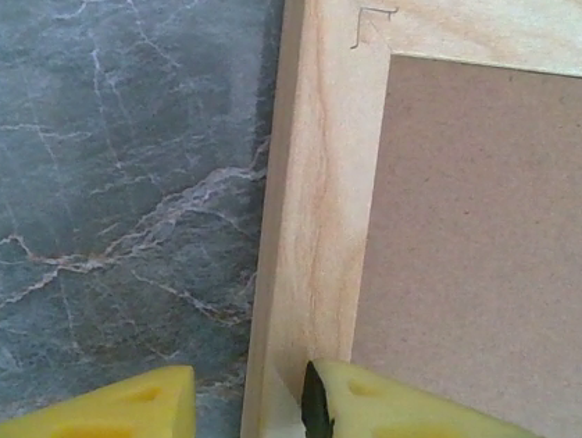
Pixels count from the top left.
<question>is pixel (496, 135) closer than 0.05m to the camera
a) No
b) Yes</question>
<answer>a)</answer>
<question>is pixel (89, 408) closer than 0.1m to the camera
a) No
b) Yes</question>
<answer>b)</answer>
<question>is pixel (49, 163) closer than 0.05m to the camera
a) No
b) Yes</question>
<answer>a)</answer>
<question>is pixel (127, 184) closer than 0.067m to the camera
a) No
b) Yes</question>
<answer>a)</answer>
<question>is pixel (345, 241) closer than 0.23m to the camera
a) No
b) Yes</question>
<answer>b)</answer>
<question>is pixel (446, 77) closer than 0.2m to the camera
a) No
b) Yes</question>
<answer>b)</answer>
